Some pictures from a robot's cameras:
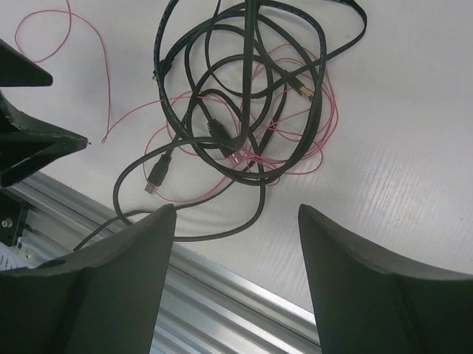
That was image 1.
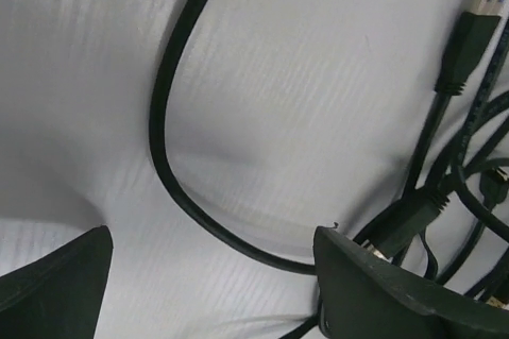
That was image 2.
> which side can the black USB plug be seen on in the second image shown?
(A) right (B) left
(A)
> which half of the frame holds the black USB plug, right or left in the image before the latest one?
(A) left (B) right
(A)
